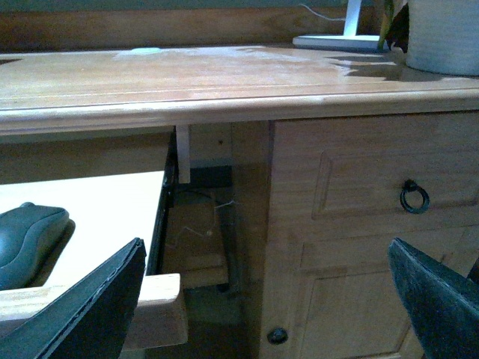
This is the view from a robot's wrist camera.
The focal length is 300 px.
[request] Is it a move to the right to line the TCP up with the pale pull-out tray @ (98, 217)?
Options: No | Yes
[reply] No
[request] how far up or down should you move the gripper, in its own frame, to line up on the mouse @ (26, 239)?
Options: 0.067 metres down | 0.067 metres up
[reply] 0.067 metres down
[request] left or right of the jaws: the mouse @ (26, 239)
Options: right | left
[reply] left
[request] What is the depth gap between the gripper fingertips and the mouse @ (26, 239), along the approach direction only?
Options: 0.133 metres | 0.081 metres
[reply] 0.081 metres
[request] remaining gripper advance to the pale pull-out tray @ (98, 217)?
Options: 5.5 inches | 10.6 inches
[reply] 5.5 inches
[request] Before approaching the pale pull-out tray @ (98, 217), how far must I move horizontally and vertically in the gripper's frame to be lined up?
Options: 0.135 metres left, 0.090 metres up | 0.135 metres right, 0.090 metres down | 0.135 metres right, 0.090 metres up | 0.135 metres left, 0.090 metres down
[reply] 0.135 metres left, 0.090 metres down
